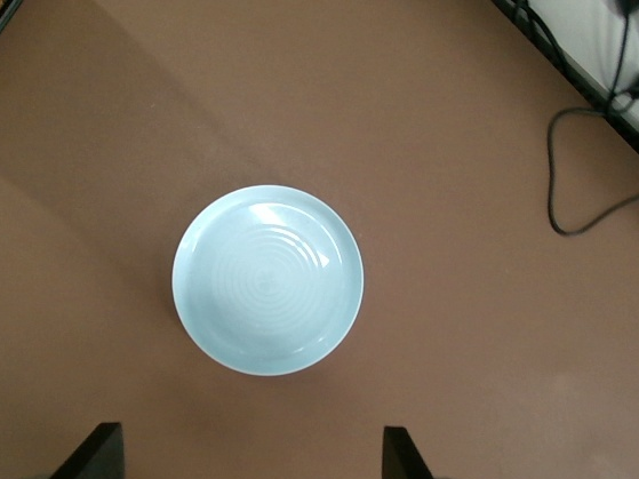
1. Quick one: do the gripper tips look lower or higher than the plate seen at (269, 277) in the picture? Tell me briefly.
In the picture, the gripper tips appear lower than the plate seen at (269, 277).
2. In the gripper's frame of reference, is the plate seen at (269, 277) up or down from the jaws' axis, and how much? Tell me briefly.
That's 2.6 cm up, gripper frame.
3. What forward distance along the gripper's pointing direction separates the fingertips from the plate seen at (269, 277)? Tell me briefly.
The plate seen at (269, 277) is 28.4 cm ahead.
